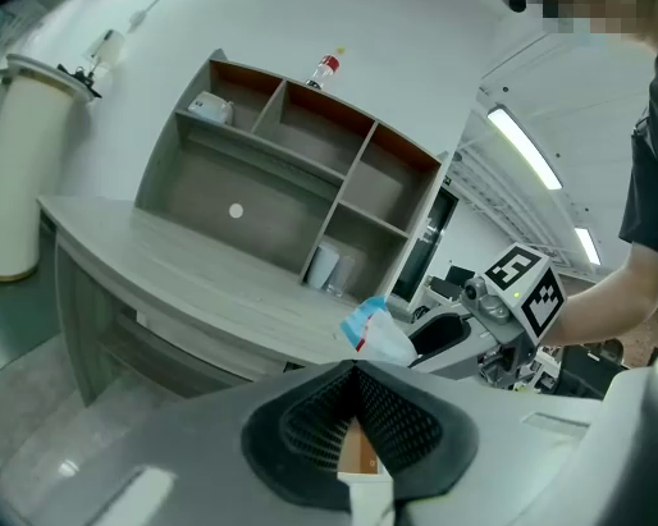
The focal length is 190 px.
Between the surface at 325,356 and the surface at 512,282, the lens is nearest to the surface at 512,282.
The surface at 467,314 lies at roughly 18.8 cm from the camera.
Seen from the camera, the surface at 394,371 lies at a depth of 8.9 cm.
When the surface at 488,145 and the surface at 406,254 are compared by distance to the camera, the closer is the surface at 406,254.
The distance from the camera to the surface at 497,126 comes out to 115.7 cm.
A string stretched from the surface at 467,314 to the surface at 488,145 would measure 305.4 cm.
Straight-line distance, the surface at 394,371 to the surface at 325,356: 22.8 cm.
